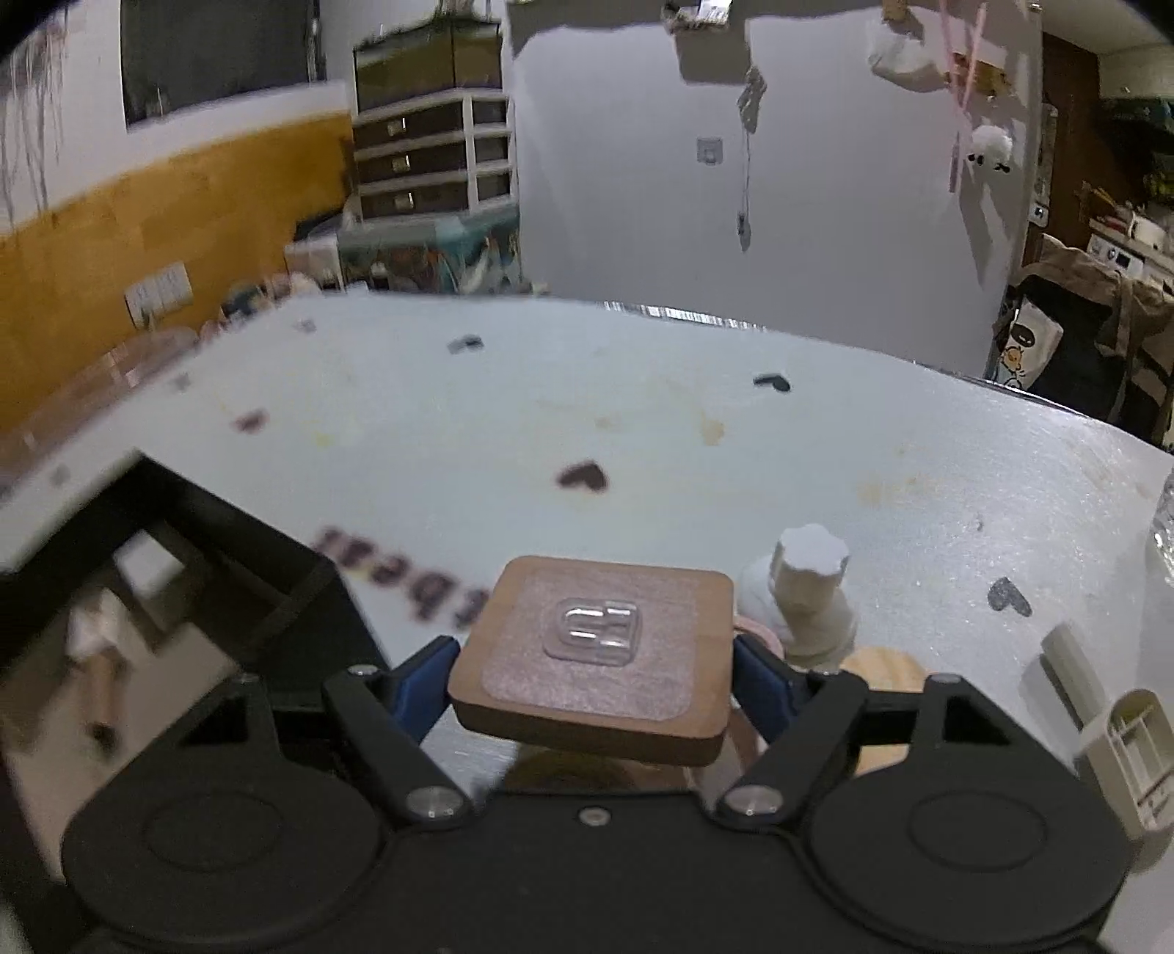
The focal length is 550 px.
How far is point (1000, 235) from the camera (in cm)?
76.0
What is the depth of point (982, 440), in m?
0.31
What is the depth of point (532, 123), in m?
1.03
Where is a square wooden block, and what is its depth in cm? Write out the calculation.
Position in the image: (519, 680)
Edge pixels: (464, 648), (730, 671)
Size in pixels = sqrt((730 - 464)^2 + (671 - 648)^2) = 267 px
True size: about 6.0 cm
Distance = focal length * true size / size in pixels = 550 * 6.0 / 267 = 12.4 cm
